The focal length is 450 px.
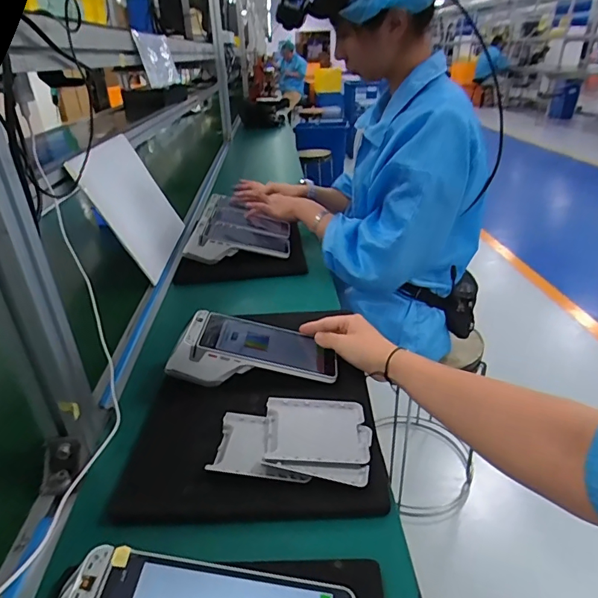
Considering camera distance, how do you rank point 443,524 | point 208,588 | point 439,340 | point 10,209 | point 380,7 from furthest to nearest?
point 443,524 → point 439,340 → point 380,7 → point 10,209 → point 208,588

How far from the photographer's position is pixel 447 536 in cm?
117.7

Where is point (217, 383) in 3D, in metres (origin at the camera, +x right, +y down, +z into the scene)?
(-0.099, 0.102, 0.548)

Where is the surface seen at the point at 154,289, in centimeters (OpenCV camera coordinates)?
(-26.2, -1.7, 82.2)

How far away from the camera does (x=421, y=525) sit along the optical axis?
119.1 centimetres

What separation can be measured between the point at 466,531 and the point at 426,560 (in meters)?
0.15

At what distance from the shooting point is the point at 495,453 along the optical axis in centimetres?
38.5

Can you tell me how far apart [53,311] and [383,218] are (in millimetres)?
548

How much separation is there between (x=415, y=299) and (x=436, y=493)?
26.60 inches

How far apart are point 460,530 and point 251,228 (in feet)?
3.13

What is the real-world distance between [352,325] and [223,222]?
0.47 m

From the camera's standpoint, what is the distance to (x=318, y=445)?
44.0 centimetres

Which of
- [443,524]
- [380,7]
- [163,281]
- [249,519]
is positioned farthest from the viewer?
[443,524]

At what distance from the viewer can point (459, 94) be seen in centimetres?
72.6

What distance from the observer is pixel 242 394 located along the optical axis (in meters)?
0.54

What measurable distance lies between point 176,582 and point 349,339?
1.011ft

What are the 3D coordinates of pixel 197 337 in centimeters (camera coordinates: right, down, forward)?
(-11.8, 4.5, 52.9)

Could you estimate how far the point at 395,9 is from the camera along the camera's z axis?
67.6 centimetres

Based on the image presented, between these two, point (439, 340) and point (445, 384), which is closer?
point (445, 384)

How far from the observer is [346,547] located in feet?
1.23

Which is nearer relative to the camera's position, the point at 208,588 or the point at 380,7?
the point at 208,588

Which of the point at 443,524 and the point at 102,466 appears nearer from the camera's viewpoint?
the point at 102,466

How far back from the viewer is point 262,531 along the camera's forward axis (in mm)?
392
